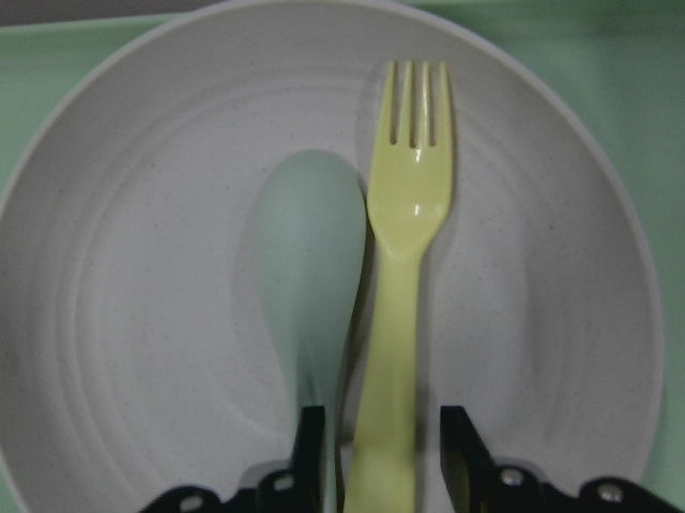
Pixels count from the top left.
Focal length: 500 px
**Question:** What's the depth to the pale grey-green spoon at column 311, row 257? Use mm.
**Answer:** About 150 mm.

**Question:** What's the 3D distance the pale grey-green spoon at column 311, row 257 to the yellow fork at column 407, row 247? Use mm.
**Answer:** About 30 mm, straight-line.

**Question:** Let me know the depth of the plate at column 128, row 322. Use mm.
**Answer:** Depth: 173 mm.

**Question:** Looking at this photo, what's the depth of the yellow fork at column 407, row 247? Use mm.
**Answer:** 154 mm or so.

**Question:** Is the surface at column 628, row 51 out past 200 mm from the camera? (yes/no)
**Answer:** no

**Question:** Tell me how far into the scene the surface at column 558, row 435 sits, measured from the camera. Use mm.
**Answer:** 156 mm.

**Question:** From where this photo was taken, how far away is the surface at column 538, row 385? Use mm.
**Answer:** Looks like 157 mm.

